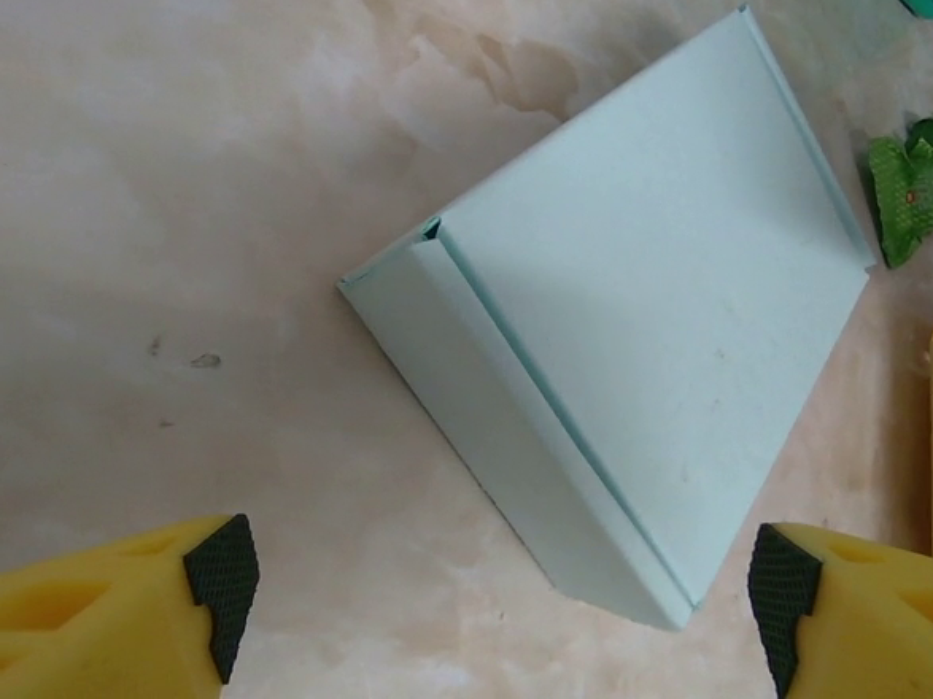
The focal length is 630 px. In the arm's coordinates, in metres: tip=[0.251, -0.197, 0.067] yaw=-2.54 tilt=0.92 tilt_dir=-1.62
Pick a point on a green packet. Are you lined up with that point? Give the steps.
Green packet: at (930, 170)
Going straight down, the gripper lands at: (345, 524)
Error right in the image ≈ 0.313 m
Error up in the image ≈ 0.172 m
Image right, in the arm's axes = (cos(yaw), sin(yaw)) = (cos(-2.54), sin(-2.54)) = (-0.824, -0.566)
Image up, in the arm's axes = (-sin(yaw), cos(yaw)) = (0.566, -0.824)
Move = error right · image right + error up · image up = 0.313 · (-0.824, -0.566) + 0.172 · (0.566, -0.824) = (-0.161, -0.319) m
New position = tip + move = (0.251, -0.197) + (-0.161, -0.319) = (0.090, -0.516) m
Length of the move = √((-0.161)² + (-0.319)²) = 0.357 m
Lined up (within 0.02 m)? 0.357 ≥ 0.02, so no
